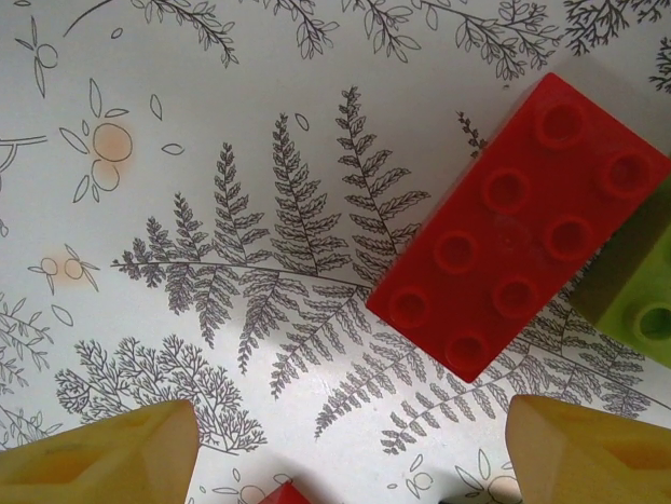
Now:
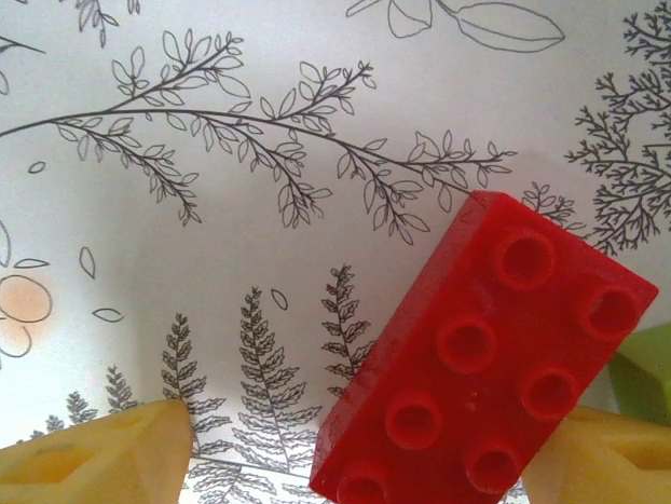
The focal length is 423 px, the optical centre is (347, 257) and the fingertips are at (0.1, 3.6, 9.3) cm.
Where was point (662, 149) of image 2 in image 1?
out of view
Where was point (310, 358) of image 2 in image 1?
[329, 171]
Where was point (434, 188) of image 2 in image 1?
[421, 10]
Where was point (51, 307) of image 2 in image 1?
[131, 147]
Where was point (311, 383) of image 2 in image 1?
[331, 193]
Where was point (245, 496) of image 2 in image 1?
[283, 299]
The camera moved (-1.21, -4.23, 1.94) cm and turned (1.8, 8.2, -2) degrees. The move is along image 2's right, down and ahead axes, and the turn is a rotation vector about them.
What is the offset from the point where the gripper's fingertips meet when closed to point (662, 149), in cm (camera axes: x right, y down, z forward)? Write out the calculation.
Match in image 1: out of view, so can't triangulate
Depth ≈ 8.2 cm
Right of the camera = (x - centre x) · depth / focal length = (662 - 347) · 8.2 / 423 = 6.1 cm
Down from the camera = (y - centre y) · depth / focal length = (149 - 257) · 8.2 / 423 = -2.1 cm
From the fingertips = (right, down, depth) - fingertips = (6.1, -2.1, 8.2) - (0.1, 3.6, 9.3) = (6.0, -5.7, -1.1) cm
Between the fingers? no
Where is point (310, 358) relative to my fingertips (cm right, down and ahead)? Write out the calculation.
Match in image 1: (329, 171)
Lens distortion: small
Corrected for the turn = (329, 171) rotated by (-1.8, -8.2, 2) degrees = (271, 182)
Disparity in y = 182 - 358 = -176 px
Pixels from centre = 182 - 257 = -75 px
Depth = (focal length · move down - pixels from centre · move ahead) / disparity = (423 · (-4.23) - (-75) · 1.94) / (-176) = (-1789.29 - (-145.5)) / (-176) = -1643.79 / (-176) = 9.3 cm
Right of the camera = (x - centre x) · depth / focal length = (310 - 347) · 9.3 / 423 = -0.8 cm
Down from the camera = (y - centre y) · depth / focal length = (358 - 257) · 9.3 / 423 = 2.2 cm
From the fingertips = (right, down, depth) - fingertips = (-0.8, 2.2, 9.3) - (0.1, 3.6, 9.3) = (-0.9, -1.4, 0.0) cm
Between the fingers? maybe
